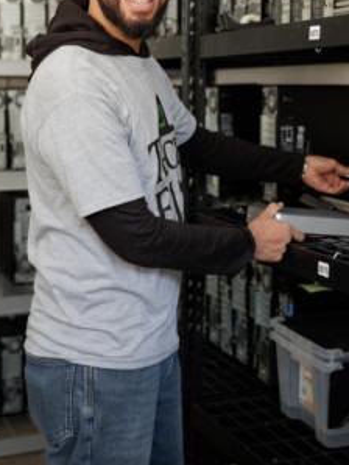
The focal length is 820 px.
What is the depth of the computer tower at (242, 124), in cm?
249.0
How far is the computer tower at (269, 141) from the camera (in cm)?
227.5
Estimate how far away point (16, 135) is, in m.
3.342
